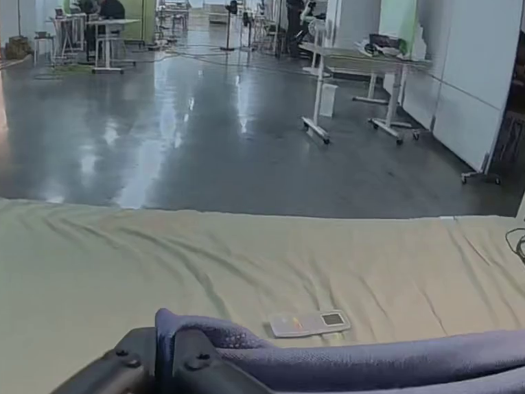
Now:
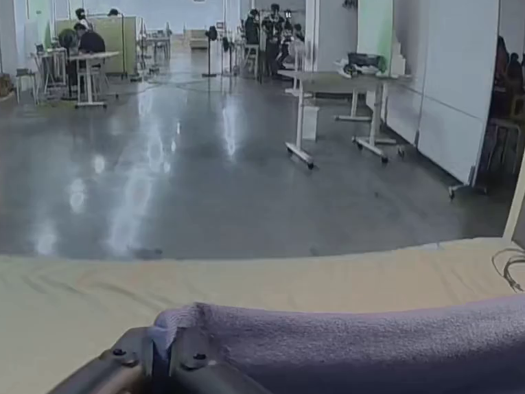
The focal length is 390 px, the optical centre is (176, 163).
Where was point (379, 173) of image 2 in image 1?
[393, 154]
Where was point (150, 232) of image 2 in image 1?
[163, 194]
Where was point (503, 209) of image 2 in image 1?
[515, 196]
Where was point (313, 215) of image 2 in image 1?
[327, 189]
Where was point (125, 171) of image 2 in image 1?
[139, 134]
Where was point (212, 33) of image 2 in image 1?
[232, 7]
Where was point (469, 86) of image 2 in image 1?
[488, 75]
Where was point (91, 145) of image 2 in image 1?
[106, 109]
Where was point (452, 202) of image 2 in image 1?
[464, 188]
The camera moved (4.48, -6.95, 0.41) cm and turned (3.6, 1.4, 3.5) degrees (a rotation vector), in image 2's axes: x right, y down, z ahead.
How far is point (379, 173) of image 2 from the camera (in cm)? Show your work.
Same point in image 1: (393, 154)
Lens distortion: too large to triangulate
Estimated depth ≈ 290.7 cm
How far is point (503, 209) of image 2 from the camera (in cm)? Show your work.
Same point in image 1: (515, 196)
Lens distortion: too large to triangulate
Estimated depth ≈ 216.9 cm
